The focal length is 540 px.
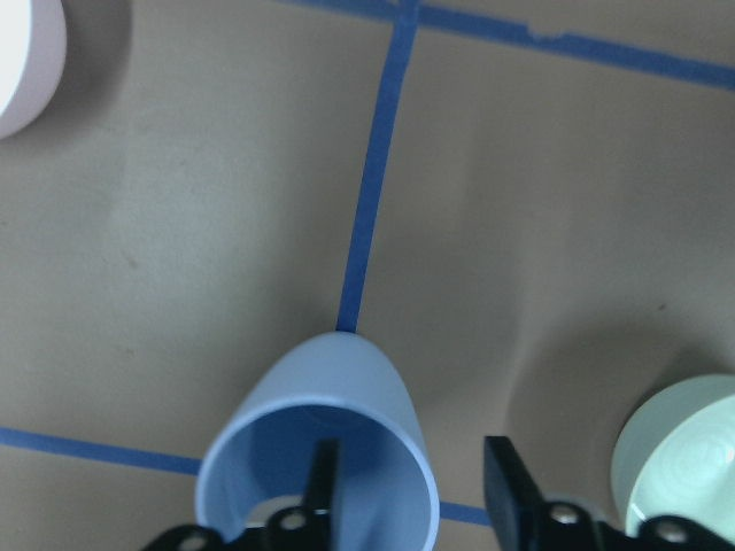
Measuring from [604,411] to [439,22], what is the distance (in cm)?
20.2

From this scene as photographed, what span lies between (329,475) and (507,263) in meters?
0.15

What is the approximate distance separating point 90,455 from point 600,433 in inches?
10.42

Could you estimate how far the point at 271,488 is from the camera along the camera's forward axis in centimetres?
21.7

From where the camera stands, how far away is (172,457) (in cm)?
28.0

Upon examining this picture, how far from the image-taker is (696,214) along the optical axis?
0.24 meters

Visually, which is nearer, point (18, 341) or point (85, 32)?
point (85, 32)

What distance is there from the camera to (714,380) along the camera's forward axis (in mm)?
260

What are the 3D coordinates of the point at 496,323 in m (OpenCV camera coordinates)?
(0.058, 0.024, 0.259)

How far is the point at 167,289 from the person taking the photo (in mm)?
257

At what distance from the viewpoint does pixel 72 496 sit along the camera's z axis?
28.7 centimetres

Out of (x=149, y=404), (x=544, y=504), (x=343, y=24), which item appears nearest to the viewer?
(x=544, y=504)

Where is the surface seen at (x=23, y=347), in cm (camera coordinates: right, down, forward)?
(-17.5, 3.6, 26.5)

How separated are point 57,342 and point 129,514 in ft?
0.34

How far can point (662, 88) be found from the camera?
0.751ft

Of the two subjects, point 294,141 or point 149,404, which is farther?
point 149,404

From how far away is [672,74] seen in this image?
0.23 metres

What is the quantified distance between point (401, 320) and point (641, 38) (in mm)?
160

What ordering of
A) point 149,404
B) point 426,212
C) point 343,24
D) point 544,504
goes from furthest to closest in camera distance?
point 149,404 > point 426,212 > point 343,24 > point 544,504

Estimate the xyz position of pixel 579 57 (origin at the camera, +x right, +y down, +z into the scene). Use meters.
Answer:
(0.085, -0.091, 0.226)

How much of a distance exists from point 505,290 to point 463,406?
64 mm

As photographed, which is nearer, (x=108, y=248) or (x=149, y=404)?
(x=108, y=248)

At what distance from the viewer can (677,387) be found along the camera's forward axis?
26.4 centimetres
